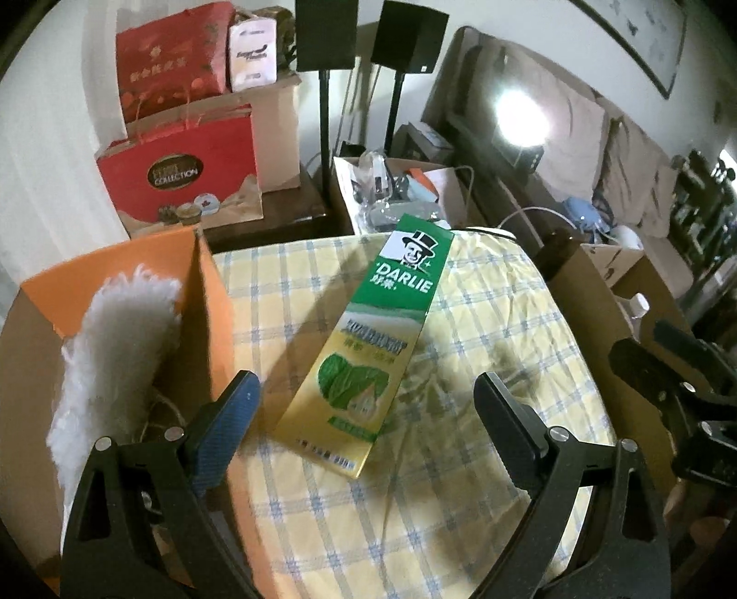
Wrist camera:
**What distance separates the fluffy white duster from the camera in centimeters?**
14.6

**gripper aperture needed for the green darlie toothpaste carton in centimeters?**
5.5

**camera to the green darlie toothpaste carton distance pls
Answer in centimeters.**
15.6

